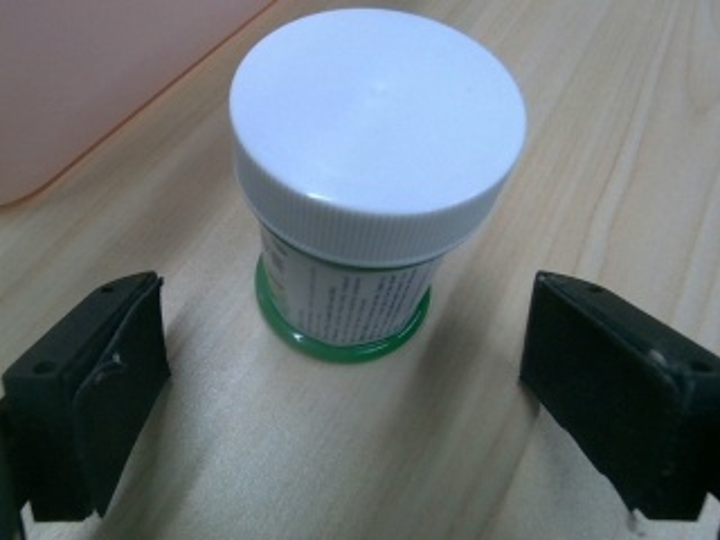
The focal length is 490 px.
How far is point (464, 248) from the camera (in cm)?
12.0
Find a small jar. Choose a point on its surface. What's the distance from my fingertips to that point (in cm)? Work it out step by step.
Where the fingertips would meet: pixel (338, 302), depth: about 11.4 cm
Small jar: pixel (358, 203), depth: about 5.7 cm
Forward = object depth - fingertip depth = 5.7 - 11.4 = -5.7 cm
Right of the fingertips: about -0.2 cm
Down from the fingertips: about -1.5 cm
Total distance = sqrt(forward^2 + right^2 + down^2) = sqrt((-5.7)^2 + (-0.2)^2 + (-1.5)^2) = 5.9 cm
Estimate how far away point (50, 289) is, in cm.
11.1
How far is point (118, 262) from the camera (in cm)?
11.5
